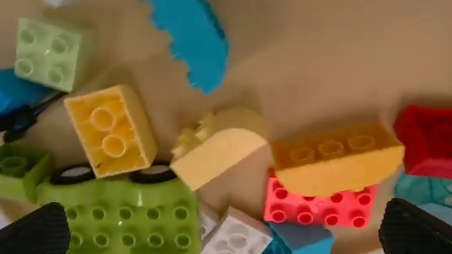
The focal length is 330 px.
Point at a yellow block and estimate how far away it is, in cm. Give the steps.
Pixel: (112, 131)
Edge pixels: (97, 90), (129, 171)
Size in the image = sqrt((129 - 97)^2 + (171 - 90)^2) = 87 px
Physical size ≈ 4.7 cm
Distance from the camera = focal length * physical size / size in the image = 330 * 4.7 / 87 = 17.8 cm
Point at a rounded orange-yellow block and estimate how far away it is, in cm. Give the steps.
Pixel: (335, 158)
Edge pixels: (274, 172), (402, 147)
Size in the image = sqrt((402 - 274)^2 + (172 - 147)^2) = 130 px
Physical size ≈ 6.4 cm
Distance from the camera = focal length * physical size / size in the image = 330 * 6.4 / 130 = 16.2 cm
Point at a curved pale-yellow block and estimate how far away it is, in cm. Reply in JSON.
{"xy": [219, 145], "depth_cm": 16.3}
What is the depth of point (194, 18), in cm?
14.5
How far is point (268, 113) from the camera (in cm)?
19.1
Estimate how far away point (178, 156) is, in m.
0.17
